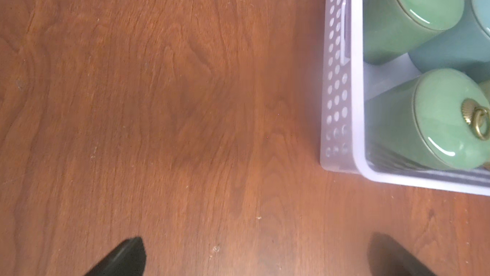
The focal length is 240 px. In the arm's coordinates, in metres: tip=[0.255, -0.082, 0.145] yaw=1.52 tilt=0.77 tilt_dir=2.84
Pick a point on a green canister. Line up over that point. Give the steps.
Green canister: at (414, 2)
Spot straight below the gripper: (224, 206)
Error right in the picture ≈ 0.151 m
Error up in the picture ≈ 0.162 m
Picture right, in the arm's axes = (cos(yaw), sin(yaw)) = (cos(1.52), sin(1.52)) = (0.051, 0.999)
Picture up, in the arm's axes = (-sin(yaw), cos(yaw)) = (-0.999, 0.051)
Move = error right × picture right + error up × picture up = 0.151 × (0.051, 0.999) + 0.162 × (-0.999, 0.051) = (-0.154, 0.159) m
Target = tip + move = (0.255, -0.082) + (-0.154, 0.159) = (0.101, 0.077) m
Distance to move = √((-0.154)² + 0.159²) = 0.221 m
Lined up to begin with (within 0.02 m)? 0.221 ≥ 0.02, so no
